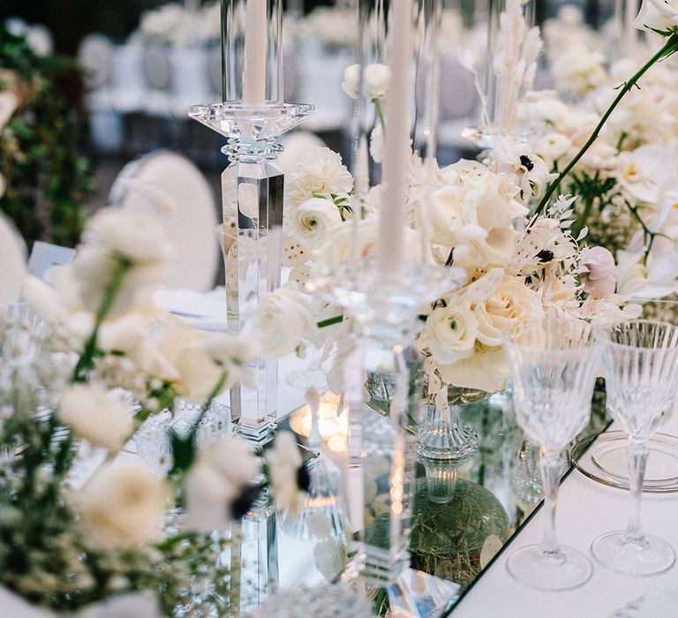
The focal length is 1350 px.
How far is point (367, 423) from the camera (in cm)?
94.7
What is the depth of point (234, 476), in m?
0.83
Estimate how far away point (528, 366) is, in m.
0.99
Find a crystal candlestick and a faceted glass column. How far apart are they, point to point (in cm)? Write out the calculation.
Crystal candlestick: at (402, 421), depth ≈ 92.6 cm
Faceted glass column: at (253, 284), depth ≈ 115.6 cm
Gap in the image plane ≈ 15.2 cm
Depth gap = 115.6 − 92.6 = 23.0 cm
Total distance = √(gap in the image plane² + depth gap²) = √(15.2² + 23.0²) = 27.6 cm
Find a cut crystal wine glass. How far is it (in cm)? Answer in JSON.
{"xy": [551, 425], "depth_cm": 99.8}
